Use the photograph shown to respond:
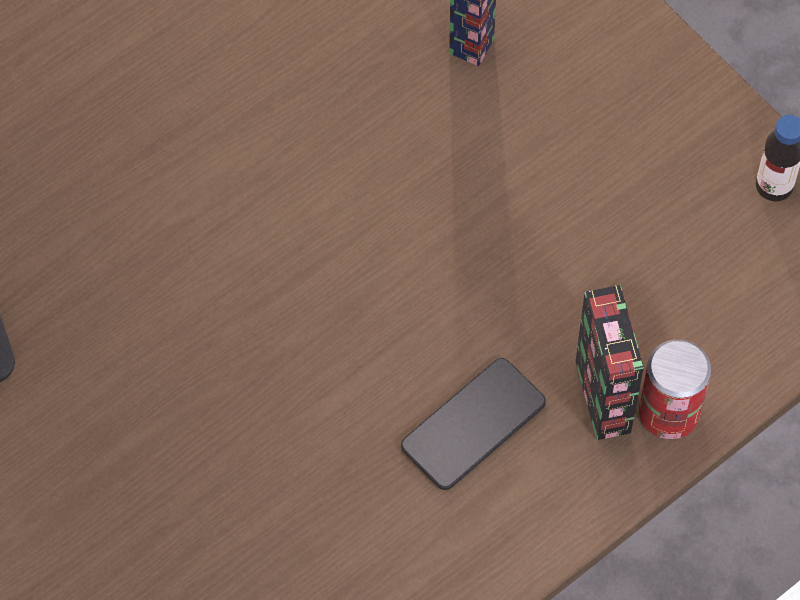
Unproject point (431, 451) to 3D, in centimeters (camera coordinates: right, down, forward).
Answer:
(3.4, 16.2, 264.3)

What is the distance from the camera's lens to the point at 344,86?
284.8 cm

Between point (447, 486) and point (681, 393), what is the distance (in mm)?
272

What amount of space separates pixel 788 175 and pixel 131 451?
780 mm

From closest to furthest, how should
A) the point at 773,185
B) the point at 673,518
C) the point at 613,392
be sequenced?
the point at 613,392 → the point at 773,185 → the point at 673,518

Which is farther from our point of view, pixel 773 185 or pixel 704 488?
pixel 704 488

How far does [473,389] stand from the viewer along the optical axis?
8.773 feet

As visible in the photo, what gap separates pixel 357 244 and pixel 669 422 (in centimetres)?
41.2

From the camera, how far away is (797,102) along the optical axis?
3.684m

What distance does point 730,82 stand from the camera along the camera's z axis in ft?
9.334

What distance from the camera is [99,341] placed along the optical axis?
271.2 centimetres

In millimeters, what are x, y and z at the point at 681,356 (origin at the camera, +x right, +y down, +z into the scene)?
(292, 59, 2564)

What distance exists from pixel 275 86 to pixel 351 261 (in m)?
0.243

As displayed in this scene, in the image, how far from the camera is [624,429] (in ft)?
8.674

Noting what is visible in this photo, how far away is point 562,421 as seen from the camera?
8.745ft

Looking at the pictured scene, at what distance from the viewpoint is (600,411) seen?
2589 mm

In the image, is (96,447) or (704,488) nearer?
(96,447)
